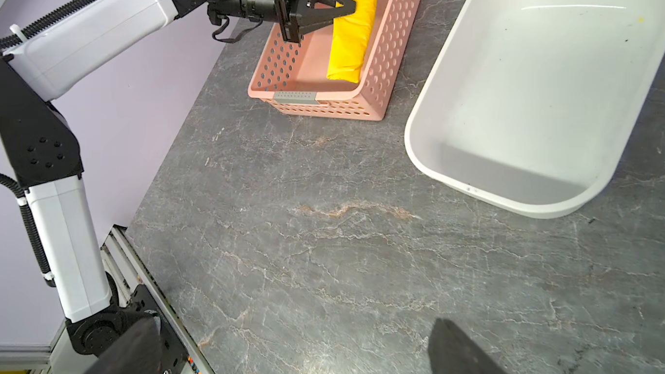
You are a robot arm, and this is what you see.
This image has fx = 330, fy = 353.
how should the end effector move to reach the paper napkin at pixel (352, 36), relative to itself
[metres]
Seen from the gripper's frame, the fingertips reach the paper napkin by moving 0.086 metres right, 0.016 metres up and 0.402 metres forward.

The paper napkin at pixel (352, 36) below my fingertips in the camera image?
No.

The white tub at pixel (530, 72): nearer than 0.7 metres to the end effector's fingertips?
Yes.

